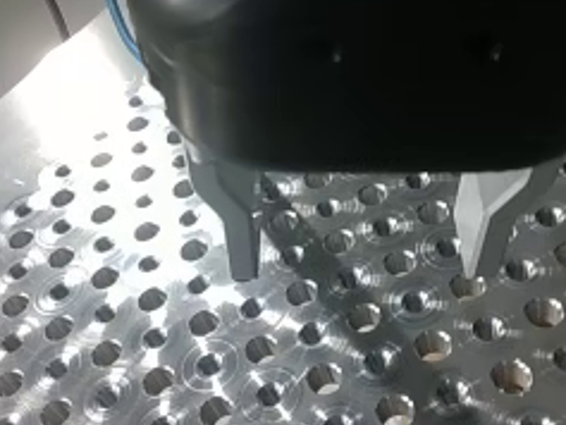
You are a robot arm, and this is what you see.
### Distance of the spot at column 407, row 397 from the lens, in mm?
171 millimeters

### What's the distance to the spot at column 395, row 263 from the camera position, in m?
0.201 meters

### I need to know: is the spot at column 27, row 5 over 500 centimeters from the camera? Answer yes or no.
No

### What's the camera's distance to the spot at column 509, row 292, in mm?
184 millimeters

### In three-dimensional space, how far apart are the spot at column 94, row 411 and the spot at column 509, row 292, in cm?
11.3 centimeters

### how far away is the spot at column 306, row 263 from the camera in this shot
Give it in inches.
8.2 inches

